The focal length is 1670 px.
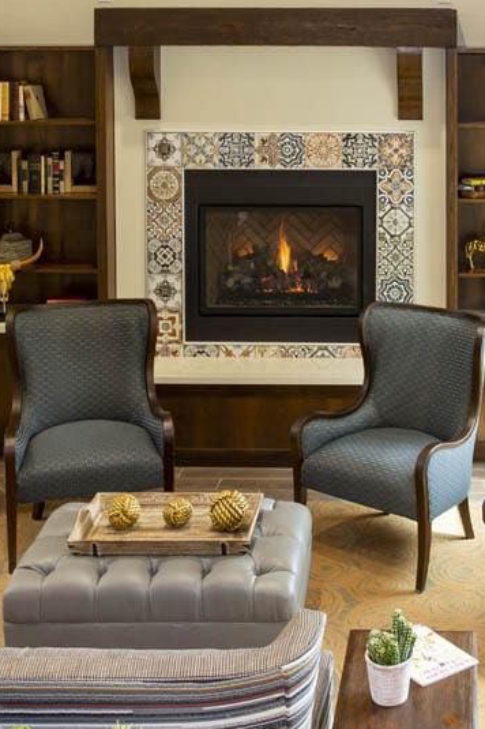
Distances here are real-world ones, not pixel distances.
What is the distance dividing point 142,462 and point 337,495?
2.78ft

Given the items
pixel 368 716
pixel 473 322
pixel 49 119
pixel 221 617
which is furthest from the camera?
pixel 49 119

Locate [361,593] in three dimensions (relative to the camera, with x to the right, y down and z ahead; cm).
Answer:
(48, 92, 672)

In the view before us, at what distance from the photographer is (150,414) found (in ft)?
24.9

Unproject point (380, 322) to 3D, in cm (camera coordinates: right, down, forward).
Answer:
(63, -19, 763)

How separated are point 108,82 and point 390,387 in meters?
2.37

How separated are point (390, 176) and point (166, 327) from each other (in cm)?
143

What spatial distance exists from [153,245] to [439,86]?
1.72 metres

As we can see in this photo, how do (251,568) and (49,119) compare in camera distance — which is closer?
(251,568)

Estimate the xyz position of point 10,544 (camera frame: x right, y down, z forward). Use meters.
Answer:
(-0.98, 0.76, 7.01)

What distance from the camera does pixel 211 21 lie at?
834 centimetres

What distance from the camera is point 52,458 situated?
7.12m

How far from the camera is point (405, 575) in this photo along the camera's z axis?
6.92 m

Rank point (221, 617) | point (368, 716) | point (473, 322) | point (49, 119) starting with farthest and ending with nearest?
point (49, 119) → point (473, 322) → point (221, 617) → point (368, 716)

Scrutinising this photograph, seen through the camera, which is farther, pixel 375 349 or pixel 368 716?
pixel 375 349

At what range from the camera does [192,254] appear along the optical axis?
8.88 m

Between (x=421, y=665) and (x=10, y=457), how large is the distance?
10.2 feet

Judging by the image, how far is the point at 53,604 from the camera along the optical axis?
18.1 ft

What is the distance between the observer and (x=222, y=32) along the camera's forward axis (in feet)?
27.4

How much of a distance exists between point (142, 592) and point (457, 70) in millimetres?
3983

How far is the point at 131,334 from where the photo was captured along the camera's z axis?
25.3ft

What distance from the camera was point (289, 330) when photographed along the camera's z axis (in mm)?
8870

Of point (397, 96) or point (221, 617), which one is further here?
point (397, 96)
